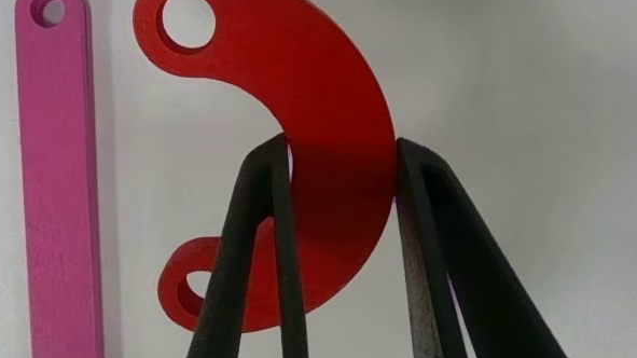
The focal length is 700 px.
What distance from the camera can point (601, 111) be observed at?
18.3 cm

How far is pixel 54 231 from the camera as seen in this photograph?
18.1cm

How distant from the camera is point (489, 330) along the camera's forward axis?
0.304ft

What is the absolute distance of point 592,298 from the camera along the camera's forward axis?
185 millimetres

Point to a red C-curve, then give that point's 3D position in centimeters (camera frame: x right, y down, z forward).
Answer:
(280, 44), at (-0.7, -2.3, 12.1)

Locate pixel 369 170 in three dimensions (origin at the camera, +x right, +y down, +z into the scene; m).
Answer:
(0.009, -0.001, 0.126)

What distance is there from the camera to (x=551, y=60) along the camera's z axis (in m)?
0.184

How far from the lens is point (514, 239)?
0.607ft

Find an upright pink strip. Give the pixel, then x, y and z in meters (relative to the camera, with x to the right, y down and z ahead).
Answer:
(58,218), at (-0.069, 0.010, 0.181)

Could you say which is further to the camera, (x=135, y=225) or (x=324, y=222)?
(x=135, y=225)

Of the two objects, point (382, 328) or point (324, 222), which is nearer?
point (324, 222)

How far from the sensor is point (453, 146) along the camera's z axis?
0.606ft

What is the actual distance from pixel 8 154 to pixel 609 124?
0.529 ft

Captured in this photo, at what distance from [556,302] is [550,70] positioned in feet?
0.200

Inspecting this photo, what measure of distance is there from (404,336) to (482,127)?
59 millimetres

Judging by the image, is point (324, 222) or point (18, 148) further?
point (18, 148)

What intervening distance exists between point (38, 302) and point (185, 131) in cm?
6.0

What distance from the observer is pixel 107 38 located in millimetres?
186

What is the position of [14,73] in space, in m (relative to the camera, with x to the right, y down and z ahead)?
(-0.083, -0.029, 0.187)
